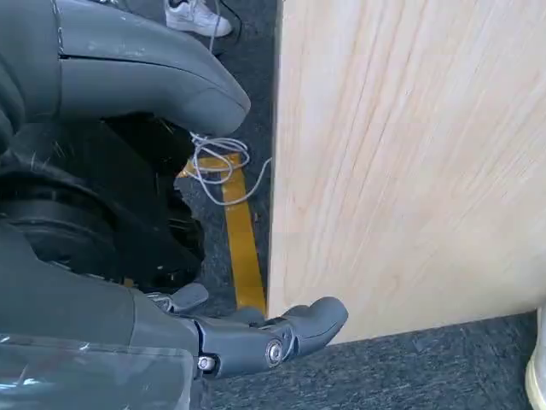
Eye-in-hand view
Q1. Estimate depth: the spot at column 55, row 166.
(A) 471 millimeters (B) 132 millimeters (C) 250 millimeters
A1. C

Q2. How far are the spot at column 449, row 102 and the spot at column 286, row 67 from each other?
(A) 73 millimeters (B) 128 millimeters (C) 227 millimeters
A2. B

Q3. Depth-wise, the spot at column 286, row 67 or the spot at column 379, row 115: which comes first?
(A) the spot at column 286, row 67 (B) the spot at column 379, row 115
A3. A

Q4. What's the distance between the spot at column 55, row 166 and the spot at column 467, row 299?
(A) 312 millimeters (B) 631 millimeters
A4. B

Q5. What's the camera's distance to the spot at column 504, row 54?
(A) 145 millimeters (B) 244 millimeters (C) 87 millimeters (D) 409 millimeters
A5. B

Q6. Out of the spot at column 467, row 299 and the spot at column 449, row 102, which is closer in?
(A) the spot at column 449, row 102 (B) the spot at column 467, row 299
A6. A

